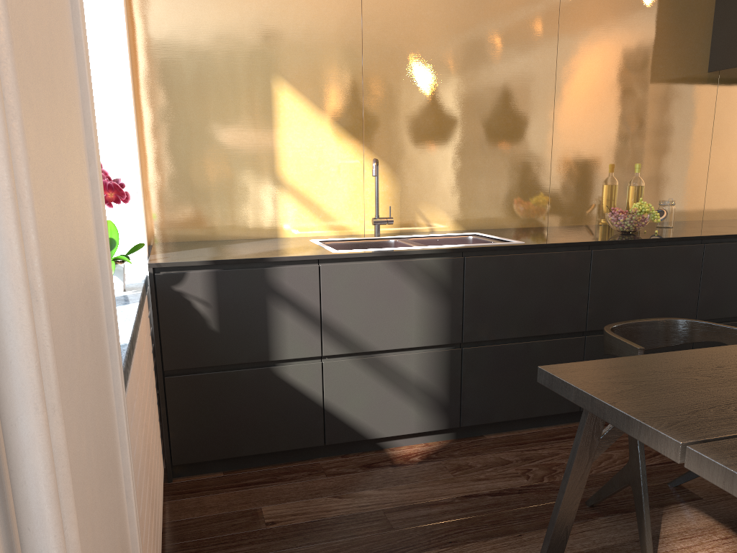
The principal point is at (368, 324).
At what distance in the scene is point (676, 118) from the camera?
366 centimetres

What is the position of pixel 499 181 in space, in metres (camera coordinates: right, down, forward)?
(0.71, -0.77, 3.43)

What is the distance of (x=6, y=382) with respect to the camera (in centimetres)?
43

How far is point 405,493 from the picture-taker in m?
2.45

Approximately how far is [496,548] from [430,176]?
6.37 feet

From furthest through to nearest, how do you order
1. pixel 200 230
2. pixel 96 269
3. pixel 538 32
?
pixel 538 32 > pixel 200 230 > pixel 96 269

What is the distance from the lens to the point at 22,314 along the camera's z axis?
0.42 meters

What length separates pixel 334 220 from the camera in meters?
3.22

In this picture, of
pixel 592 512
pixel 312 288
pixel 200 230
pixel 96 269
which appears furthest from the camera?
pixel 200 230

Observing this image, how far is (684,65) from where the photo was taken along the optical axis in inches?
142

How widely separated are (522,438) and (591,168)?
1.64m

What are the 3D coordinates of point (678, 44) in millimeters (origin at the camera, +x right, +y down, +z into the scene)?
(1731, -1565, 3557)

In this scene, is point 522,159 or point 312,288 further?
point 522,159

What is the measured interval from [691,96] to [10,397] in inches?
161

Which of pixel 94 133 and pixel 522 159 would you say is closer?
pixel 94 133

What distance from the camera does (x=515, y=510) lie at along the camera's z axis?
2.32 m

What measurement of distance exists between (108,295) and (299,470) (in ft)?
5.42

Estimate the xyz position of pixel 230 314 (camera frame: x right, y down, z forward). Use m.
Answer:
(-0.54, -0.04, 2.47)

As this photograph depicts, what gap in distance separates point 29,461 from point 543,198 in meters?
3.41

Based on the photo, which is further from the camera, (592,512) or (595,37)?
(595,37)

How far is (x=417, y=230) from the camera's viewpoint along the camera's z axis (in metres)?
3.36

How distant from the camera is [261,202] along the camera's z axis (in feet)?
10.2

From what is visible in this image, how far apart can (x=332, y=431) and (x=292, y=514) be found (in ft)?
1.57
